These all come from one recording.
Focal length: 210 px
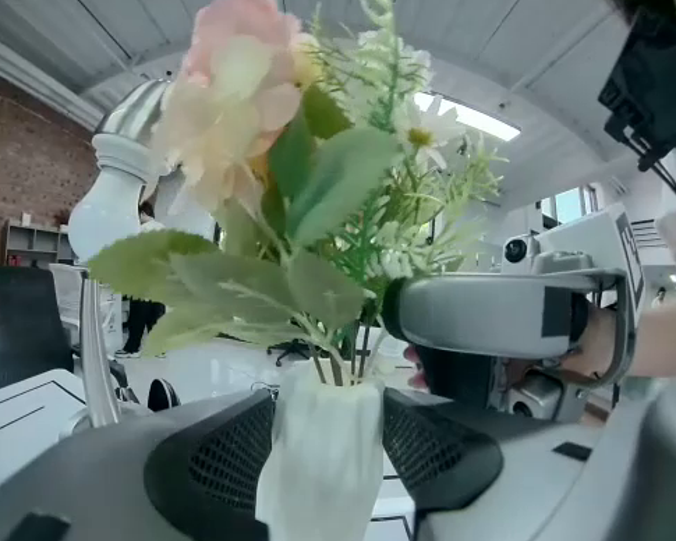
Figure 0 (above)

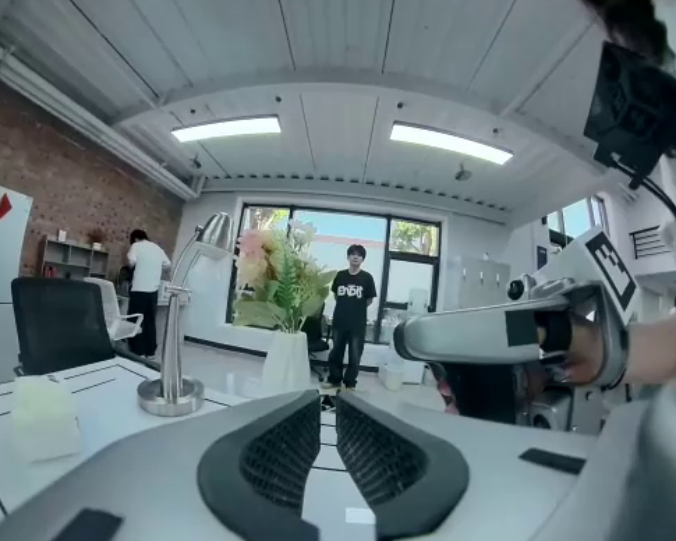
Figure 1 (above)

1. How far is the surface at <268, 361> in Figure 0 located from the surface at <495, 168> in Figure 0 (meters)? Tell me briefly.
Roughly 3.85 meters in a straight line.
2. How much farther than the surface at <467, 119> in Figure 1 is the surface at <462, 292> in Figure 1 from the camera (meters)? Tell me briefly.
My estimate is 1.00 meters.
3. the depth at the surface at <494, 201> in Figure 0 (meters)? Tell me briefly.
Depth: 3.12 meters.
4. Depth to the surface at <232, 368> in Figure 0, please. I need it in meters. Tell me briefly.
Depth: 1.92 meters.
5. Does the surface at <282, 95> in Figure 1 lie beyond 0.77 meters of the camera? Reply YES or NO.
YES
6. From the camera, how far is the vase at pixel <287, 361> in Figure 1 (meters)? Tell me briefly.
Depth: 0.25 meters.
